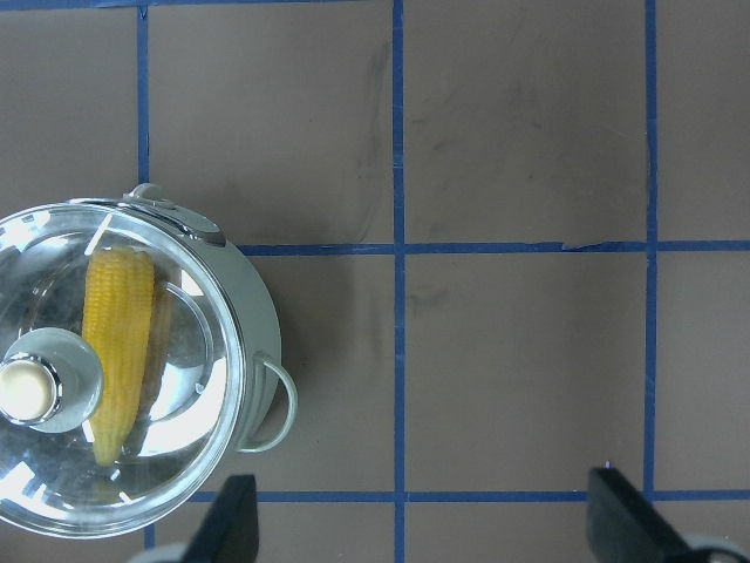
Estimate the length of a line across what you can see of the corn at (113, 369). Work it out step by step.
Physical span: about 16.6 cm
Edges: (106, 465), (122, 247)
Span in pixels = sqrt((122 - 106)^2 + (465 - 247)^2) = 219 px
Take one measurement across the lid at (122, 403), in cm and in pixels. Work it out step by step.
Physical span: about 23.6 cm
Edges: (122, 209), (122, 531)
Span in pixels = 531 - 209 = 322 px
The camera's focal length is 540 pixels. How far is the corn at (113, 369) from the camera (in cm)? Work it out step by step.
Distance from the camera = focal length * physical span / span in pixels = 540 * 16.6 / 219 = 40.9 cm
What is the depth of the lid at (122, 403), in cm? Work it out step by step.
Distance from the camera = focal length * physical span / span in pixels = 540 * 23.6 / 322 = 39.6 cm
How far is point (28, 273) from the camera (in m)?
0.418
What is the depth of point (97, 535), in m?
0.397
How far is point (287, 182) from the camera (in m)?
0.513
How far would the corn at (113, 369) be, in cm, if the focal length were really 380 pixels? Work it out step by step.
Distance from the camera = focal length * physical span / span in pixels = 380 * 16.6 / 219 = 28.8 cm
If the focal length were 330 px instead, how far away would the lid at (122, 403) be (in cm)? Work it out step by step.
Distance from the camera = focal length * physical span / span in pixels = 330 * 23.6 / 322 = 24.2 cm
